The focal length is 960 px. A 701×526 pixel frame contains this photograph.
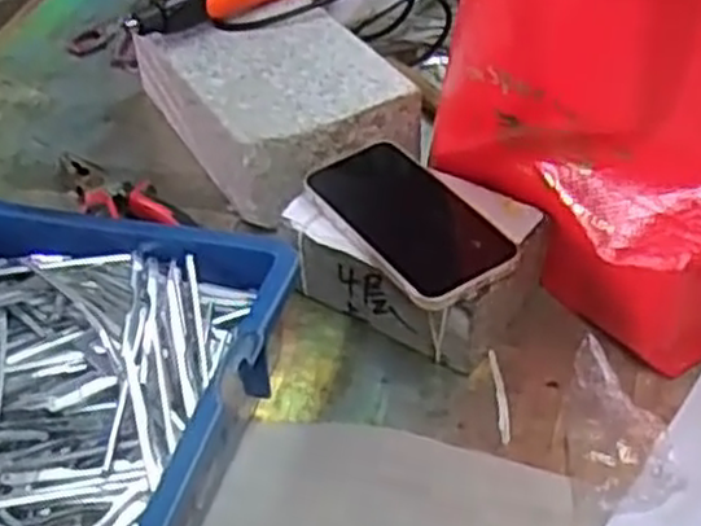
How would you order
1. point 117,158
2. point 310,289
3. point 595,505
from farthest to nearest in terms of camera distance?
point 117,158 > point 310,289 > point 595,505

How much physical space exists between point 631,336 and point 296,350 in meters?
0.201

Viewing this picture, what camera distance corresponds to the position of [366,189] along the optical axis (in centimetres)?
77.3

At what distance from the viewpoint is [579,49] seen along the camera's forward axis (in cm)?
46.8

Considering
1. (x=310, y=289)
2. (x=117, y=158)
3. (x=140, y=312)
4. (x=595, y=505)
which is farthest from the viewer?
(x=117, y=158)

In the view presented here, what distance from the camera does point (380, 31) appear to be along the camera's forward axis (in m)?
0.847

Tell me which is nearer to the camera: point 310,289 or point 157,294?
point 157,294

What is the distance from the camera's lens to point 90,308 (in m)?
0.548

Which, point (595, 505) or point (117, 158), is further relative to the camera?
point (117, 158)

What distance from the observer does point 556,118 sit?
0.510 m

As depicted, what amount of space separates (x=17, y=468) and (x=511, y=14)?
356 mm

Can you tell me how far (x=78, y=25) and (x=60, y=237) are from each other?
0.373m

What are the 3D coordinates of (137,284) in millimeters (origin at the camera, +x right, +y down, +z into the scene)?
(-126, 13, 571)

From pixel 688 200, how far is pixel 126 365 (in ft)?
1.043

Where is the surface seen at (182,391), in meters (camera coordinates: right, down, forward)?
(-0.092, 0.070, 0.525)

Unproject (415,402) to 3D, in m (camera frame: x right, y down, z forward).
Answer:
(0.038, 0.082, 0.571)

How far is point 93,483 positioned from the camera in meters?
0.521

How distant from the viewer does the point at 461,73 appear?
560mm

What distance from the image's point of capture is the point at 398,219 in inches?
29.58

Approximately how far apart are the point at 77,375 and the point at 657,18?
35.5 cm

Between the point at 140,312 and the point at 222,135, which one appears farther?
the point at 222,135

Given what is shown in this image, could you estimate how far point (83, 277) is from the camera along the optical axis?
578 millimetres

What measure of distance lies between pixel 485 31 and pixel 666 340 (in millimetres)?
207
